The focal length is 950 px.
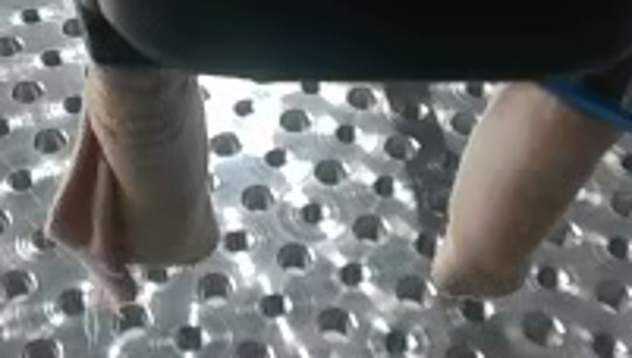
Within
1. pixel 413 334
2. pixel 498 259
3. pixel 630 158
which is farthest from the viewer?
pixel 630 158

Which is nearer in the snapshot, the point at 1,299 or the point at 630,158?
the point at 1,299

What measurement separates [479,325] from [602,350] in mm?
27

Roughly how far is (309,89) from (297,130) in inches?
0.59

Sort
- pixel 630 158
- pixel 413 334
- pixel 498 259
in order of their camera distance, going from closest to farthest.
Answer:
pixel 498 259
pixel 413 334
pixel 630 158

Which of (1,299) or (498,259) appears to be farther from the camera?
(1,299)

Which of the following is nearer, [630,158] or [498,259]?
[498,259]

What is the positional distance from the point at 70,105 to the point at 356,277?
0.305ft

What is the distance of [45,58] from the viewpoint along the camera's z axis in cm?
26.3

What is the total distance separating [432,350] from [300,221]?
45 millimetres

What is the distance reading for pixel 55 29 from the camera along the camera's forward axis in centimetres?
26.9

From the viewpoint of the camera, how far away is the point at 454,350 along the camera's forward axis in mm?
206

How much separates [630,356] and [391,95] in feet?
0.298

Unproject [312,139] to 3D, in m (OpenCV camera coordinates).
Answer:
(-0.001, -0.010, 0.245)

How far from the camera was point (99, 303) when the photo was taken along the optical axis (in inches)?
8.28

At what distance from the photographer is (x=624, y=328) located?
212mm

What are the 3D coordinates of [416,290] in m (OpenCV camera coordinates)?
(0.023, 0.025, 0.216)

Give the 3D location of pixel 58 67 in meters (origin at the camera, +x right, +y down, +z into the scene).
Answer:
(-0.071, -0.031, 0.259)

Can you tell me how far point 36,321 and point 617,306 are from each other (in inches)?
5.09

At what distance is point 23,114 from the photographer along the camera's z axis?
9.71 inches

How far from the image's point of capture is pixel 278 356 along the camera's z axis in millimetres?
204

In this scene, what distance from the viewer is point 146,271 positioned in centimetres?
21.6

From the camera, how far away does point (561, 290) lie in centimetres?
21.8
